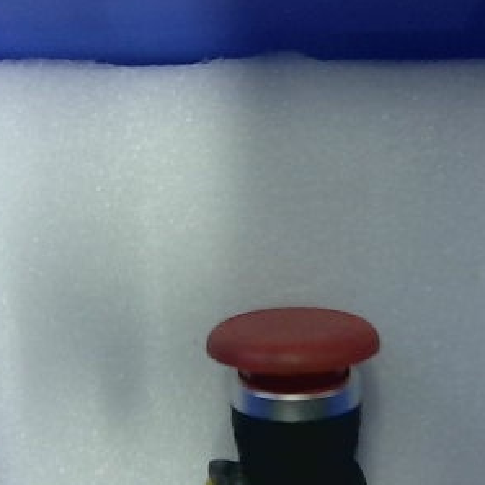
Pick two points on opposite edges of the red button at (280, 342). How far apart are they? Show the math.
Real size ≈ 3.7 cm
Endpoints: (208, 342), (379, 342)
Apparent size = 379 - 208 = 171 px
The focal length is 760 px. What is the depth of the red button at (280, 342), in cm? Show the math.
Distance = focal length * real size / apparent size = 760 * 3.7 / 171 = 16.4 cm
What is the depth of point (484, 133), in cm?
18.5
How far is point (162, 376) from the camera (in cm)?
19.1
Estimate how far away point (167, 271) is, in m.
0.189
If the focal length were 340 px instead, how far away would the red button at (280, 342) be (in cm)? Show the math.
Distance = focal length * real size / apparent size = 340 * 3.7 / 171 = 7.4 cm
